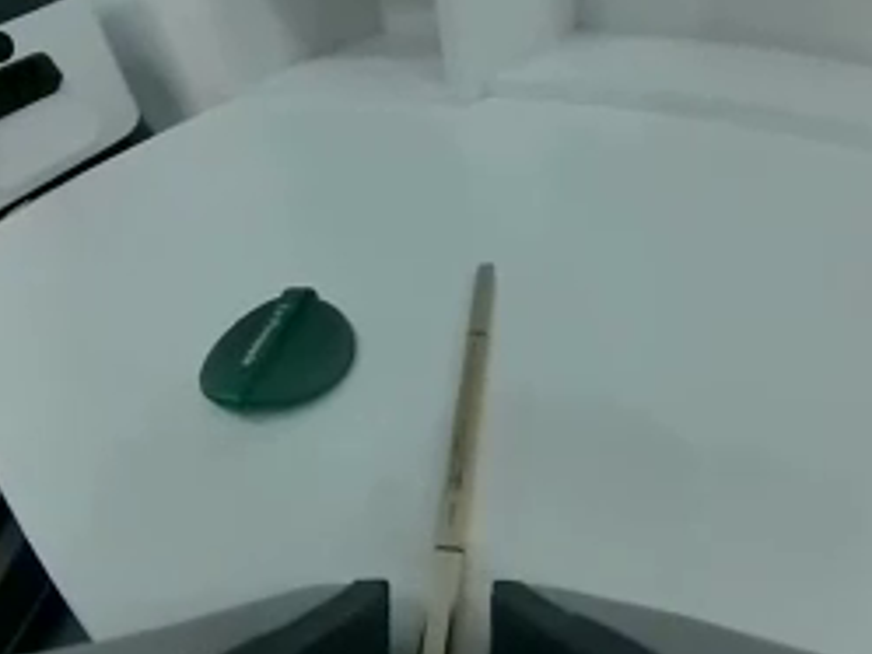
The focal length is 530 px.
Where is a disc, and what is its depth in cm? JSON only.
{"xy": [274, 354], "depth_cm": 17.0}
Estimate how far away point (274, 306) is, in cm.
18.6
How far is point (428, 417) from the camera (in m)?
0.155
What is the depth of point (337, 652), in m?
0.083
